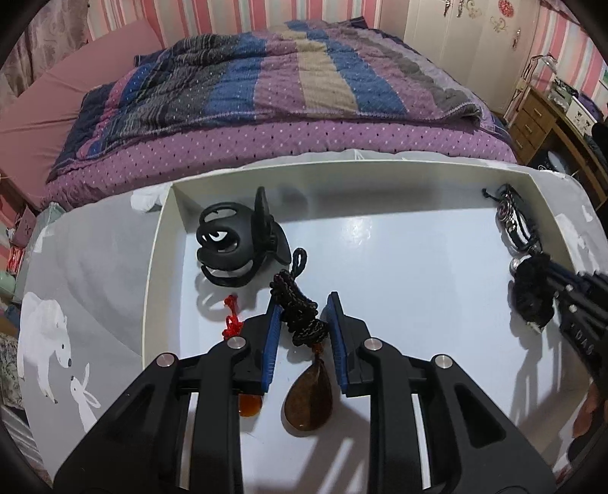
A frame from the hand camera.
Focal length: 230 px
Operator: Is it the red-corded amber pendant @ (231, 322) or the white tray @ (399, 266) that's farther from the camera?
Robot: The white tray
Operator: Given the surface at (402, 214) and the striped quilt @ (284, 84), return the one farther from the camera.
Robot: The striped quilt @ (284, 84)
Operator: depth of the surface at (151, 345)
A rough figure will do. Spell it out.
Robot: Nine centimetres
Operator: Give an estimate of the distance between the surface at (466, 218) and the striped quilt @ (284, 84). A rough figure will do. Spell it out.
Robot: Seventy-seven centimetres
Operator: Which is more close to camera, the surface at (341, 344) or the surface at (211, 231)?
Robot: The surface at (341, 344)
